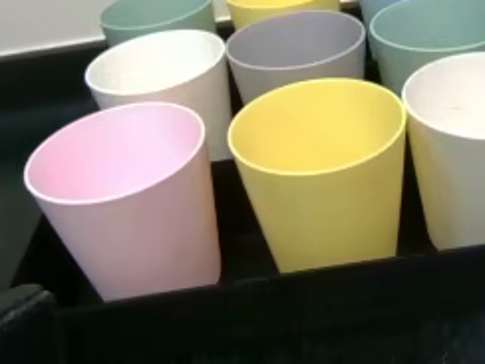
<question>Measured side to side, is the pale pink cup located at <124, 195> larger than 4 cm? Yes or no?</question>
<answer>yes</answer>
